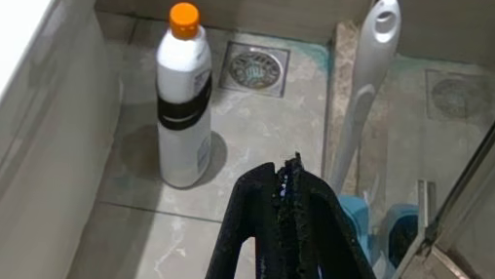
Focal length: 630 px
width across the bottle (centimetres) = 5.9
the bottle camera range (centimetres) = 65.2
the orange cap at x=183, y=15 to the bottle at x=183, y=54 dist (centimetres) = 3.9
